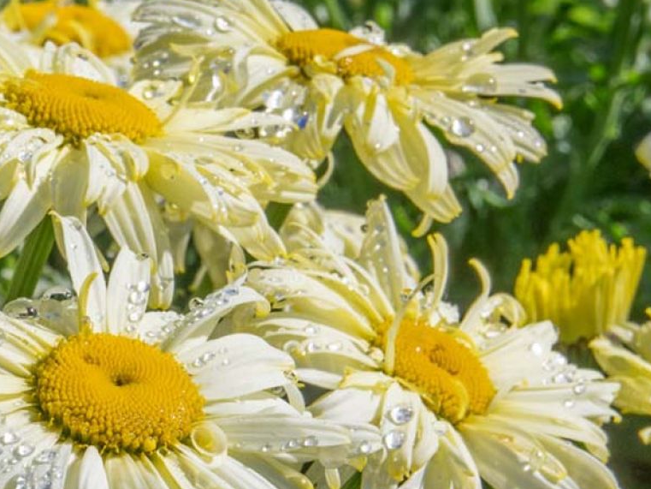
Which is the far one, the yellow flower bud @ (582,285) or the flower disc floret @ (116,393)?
yellow flower bud

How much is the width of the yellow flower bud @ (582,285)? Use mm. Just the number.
24

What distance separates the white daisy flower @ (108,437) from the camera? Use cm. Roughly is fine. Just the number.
32

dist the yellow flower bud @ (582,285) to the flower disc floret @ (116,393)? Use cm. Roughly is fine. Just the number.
14

